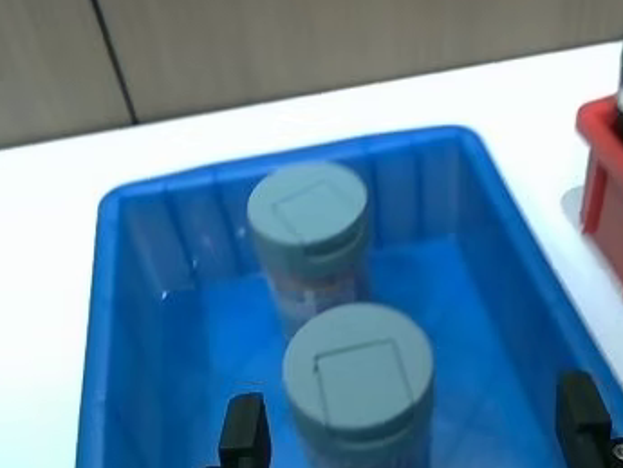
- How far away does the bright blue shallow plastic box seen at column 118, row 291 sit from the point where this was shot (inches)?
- 11.3 inches.
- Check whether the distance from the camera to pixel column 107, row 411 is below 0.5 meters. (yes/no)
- Yes.
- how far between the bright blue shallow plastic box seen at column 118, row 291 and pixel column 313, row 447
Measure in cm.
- 10.6 centimeters.
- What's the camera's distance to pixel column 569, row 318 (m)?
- 0.249 meters.
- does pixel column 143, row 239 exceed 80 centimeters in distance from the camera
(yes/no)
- No.
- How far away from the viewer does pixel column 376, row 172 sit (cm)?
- 33.7 centimeters.
